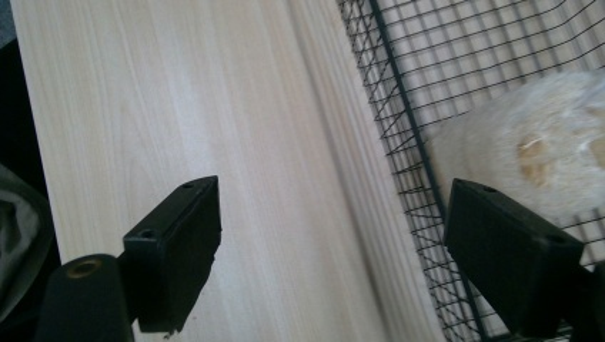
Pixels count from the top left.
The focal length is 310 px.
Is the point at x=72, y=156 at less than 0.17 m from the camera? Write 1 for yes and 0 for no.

0

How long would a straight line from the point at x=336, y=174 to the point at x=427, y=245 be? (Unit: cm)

7.7

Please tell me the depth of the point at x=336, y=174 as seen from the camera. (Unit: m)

0.216

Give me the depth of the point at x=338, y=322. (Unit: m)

0.206

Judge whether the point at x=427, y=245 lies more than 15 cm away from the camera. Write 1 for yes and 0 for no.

1

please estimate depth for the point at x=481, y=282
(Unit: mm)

82

